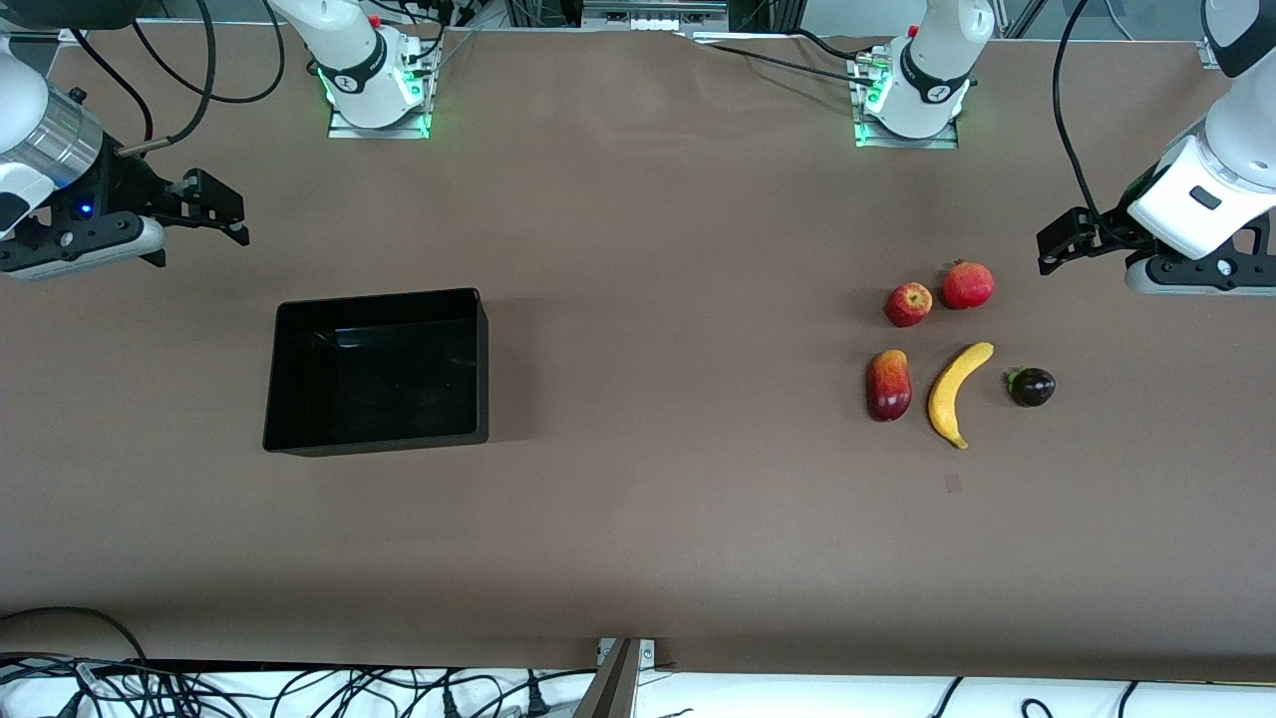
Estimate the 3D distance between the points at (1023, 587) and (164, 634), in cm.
129.6
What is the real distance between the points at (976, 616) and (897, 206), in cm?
70.9
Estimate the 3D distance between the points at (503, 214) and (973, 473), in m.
0.923
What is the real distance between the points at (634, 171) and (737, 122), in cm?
22.9
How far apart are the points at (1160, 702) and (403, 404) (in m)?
1.241
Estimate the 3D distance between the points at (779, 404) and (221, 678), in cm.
94.8
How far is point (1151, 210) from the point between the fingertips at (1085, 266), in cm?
21.5
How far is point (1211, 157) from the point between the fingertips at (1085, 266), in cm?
22.6
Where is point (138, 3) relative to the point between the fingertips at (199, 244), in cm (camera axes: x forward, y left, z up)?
-21.8, -10.1, 14.2
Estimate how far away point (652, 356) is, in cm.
111.5
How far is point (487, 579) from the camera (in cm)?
99.7
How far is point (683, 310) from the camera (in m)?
1.143
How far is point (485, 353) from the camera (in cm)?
110.0
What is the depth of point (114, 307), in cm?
114.5
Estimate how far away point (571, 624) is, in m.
0.973
